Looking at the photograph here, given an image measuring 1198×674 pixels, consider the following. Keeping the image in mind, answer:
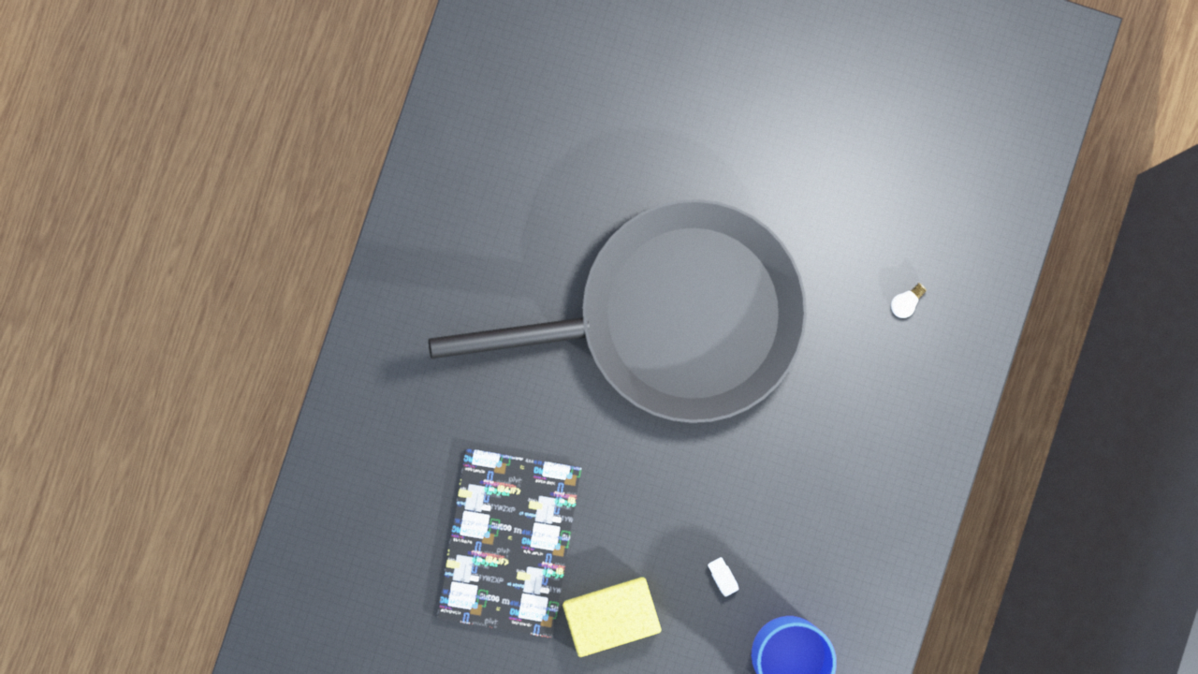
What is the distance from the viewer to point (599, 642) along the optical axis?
242.4 centimetres

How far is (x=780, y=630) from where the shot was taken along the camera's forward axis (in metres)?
2.456

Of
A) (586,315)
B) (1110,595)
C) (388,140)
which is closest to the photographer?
(586,315)

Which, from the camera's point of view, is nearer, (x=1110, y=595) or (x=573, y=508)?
(x=573, y=508)

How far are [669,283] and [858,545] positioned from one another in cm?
35.1

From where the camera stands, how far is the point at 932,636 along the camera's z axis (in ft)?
10.984

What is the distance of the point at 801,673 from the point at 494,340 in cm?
49.0

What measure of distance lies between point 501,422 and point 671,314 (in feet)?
0.722

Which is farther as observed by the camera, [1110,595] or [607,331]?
[1110,595]

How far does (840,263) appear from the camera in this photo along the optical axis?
2480 millimetres

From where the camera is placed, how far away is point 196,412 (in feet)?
11.043

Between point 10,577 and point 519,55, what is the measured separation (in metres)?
1.340

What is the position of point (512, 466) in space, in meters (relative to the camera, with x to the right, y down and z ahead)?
(-0.094, 0.140, 2.459)

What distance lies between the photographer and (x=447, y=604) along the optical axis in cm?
245.2

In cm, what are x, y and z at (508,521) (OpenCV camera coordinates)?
(-9.8, 20.0, 245.6)

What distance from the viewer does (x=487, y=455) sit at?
246.0 centimetres

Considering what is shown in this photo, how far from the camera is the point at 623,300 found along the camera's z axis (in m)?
2.474

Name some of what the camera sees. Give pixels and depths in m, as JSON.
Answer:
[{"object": "bulb", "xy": [907, 300], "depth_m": 2.454}, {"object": "plug", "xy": [723, 577], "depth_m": 2.448}]
